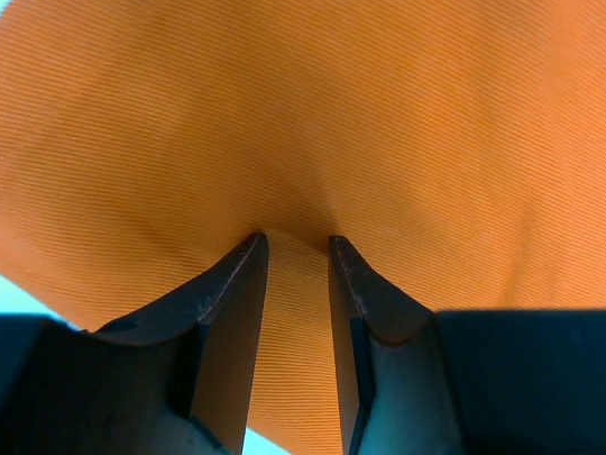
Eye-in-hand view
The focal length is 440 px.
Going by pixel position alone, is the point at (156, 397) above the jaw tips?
No.
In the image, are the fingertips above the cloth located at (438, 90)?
No.
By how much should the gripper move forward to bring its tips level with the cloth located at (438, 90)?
Roughly 0.030 m ahead of the tips.
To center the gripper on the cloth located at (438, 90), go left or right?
For the cloth located at (438, 90), it's right.
